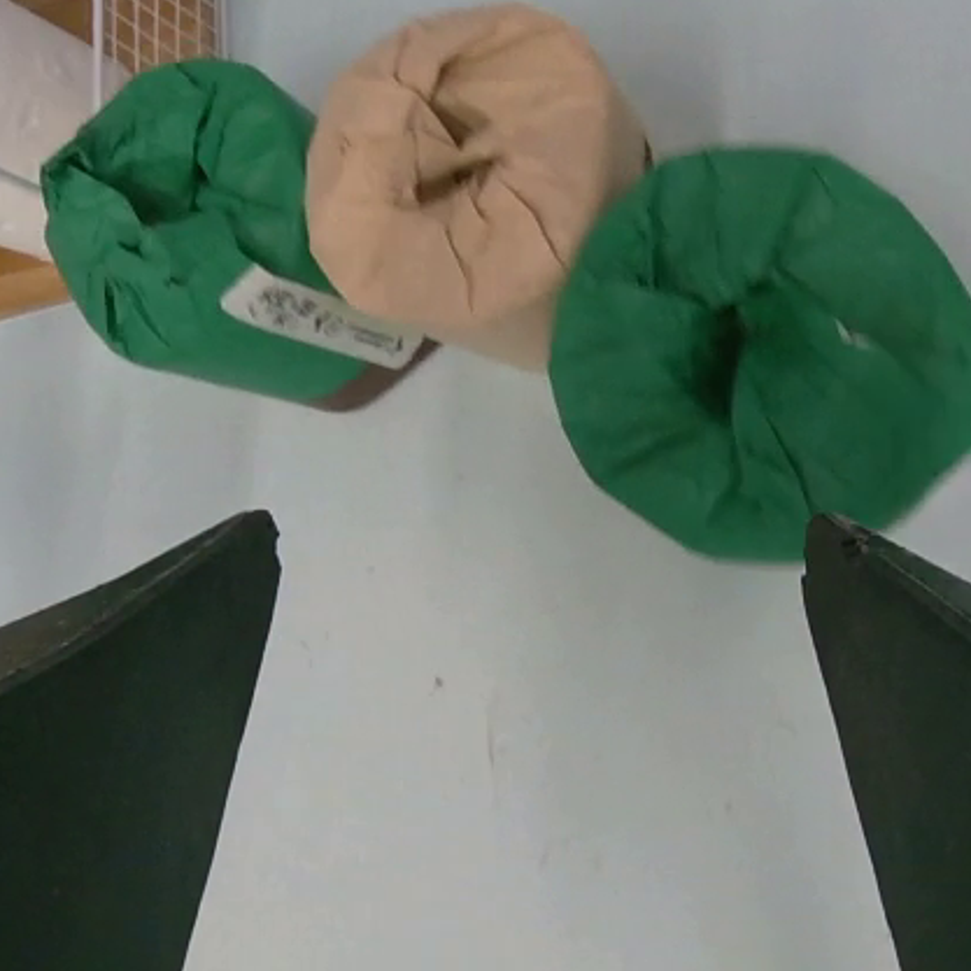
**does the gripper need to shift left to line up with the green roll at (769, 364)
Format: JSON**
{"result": false}

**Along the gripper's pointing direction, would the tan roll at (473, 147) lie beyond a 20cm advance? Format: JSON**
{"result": false}

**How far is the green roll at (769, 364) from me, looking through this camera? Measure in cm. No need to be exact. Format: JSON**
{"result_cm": 23}

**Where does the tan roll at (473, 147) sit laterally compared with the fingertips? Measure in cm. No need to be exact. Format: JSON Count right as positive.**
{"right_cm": -2}

